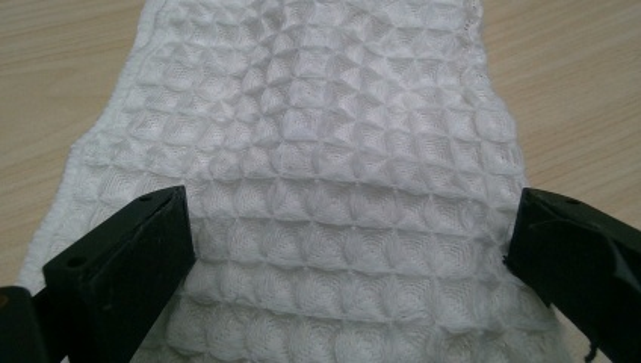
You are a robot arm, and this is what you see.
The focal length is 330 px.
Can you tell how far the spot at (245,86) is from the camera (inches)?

Approximately 4.6 in.

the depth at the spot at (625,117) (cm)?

11.9 cm.

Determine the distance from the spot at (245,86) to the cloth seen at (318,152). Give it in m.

My estimate is 0.040 m.

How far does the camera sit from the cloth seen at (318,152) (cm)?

I'd say 10.0 cm.

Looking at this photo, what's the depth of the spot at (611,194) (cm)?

The spot at (611,194) sits about 10.4 cm away.

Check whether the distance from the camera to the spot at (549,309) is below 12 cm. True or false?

True

